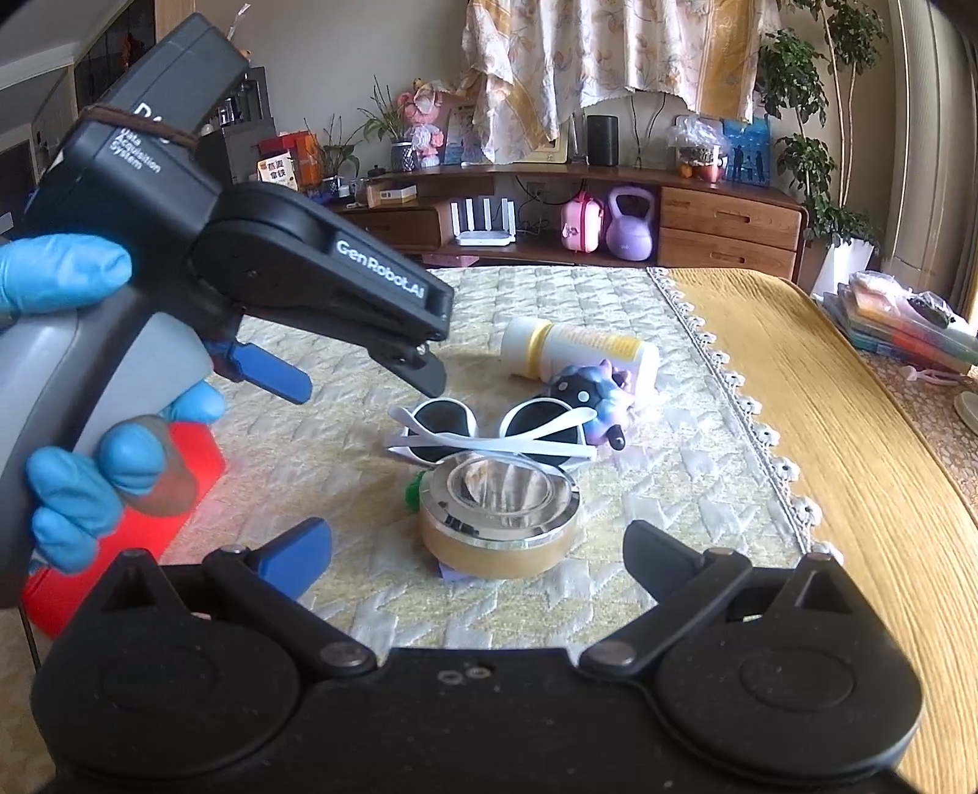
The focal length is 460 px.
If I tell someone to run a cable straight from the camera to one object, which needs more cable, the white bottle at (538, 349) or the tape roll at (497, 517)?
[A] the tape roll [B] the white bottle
B
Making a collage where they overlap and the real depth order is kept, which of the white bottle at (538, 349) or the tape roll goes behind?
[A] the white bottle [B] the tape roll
A
